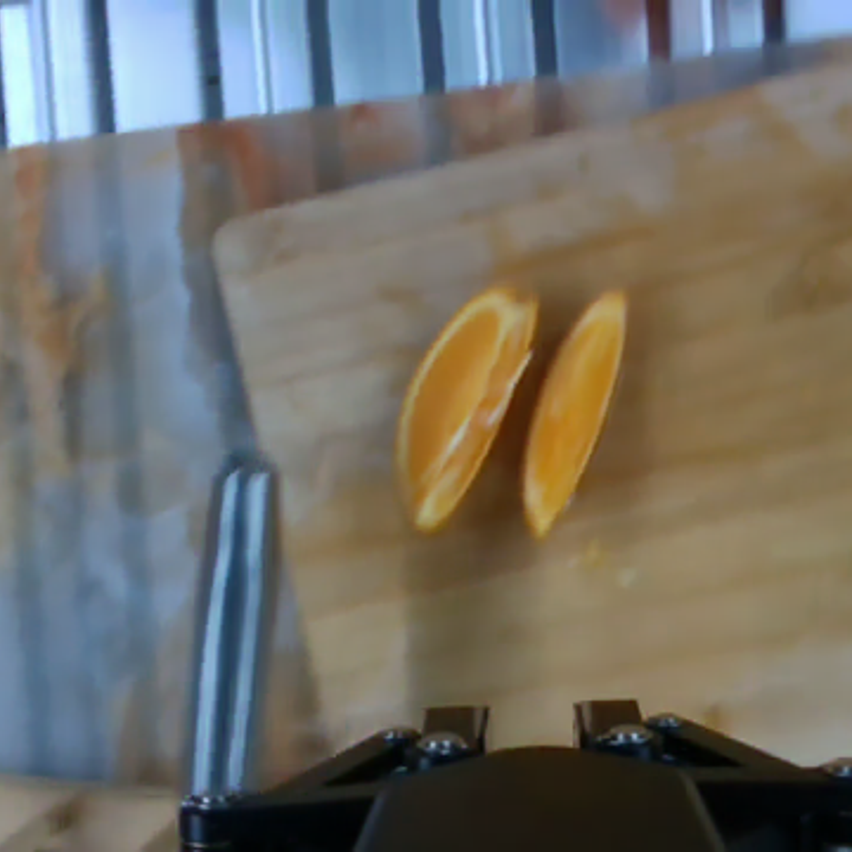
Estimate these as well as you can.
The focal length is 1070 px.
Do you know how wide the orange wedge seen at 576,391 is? 2.3 cm
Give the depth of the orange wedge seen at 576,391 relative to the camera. 34.5 cm
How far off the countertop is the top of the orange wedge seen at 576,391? 3.9 cm
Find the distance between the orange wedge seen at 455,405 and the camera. 34.0 cm
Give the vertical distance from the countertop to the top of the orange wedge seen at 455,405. 4.8 cm
